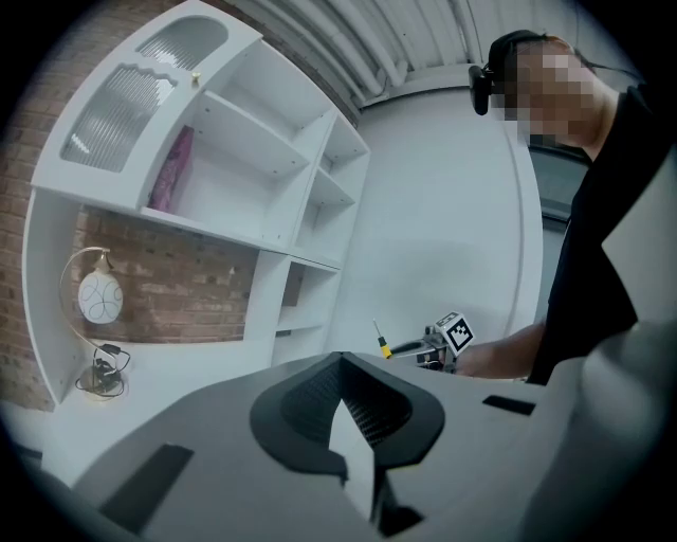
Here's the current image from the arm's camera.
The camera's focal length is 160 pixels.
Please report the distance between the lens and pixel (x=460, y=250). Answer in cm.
Around 59.9 cm.

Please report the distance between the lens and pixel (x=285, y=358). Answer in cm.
Around 71.9 cm.

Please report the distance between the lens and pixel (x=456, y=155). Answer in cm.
Around 63.1 cm.

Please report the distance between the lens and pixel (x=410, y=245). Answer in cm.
Around 73.4 cm.

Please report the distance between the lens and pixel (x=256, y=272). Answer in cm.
Around 61.6 cm.

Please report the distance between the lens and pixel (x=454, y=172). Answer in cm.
Around 63.6 cm.

